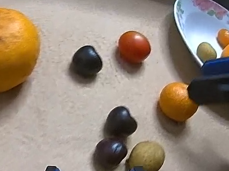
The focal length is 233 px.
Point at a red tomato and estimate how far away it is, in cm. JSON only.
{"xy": [133, 46], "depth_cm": 18.2}
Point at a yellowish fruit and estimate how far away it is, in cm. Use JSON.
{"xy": [147, 156], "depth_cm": 14.3}
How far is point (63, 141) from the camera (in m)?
0.155
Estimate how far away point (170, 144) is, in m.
0.178
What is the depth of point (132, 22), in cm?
23.0
